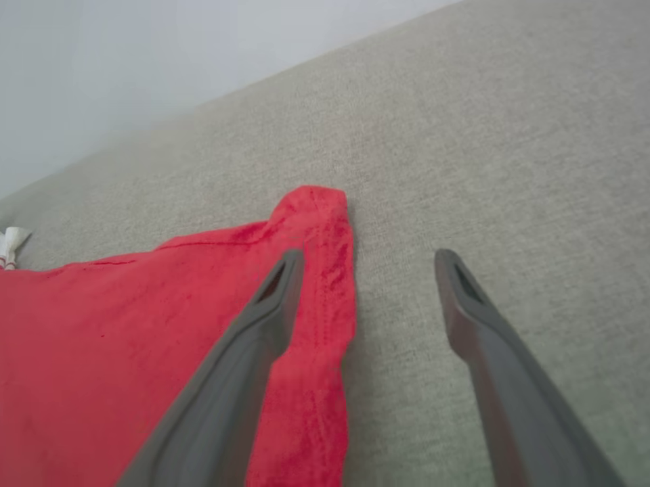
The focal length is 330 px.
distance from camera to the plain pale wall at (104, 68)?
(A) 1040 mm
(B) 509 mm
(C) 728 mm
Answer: B
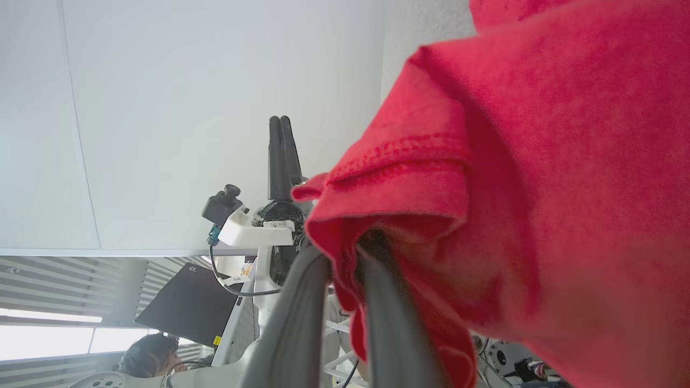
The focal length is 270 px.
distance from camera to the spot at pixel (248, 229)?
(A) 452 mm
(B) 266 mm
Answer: B
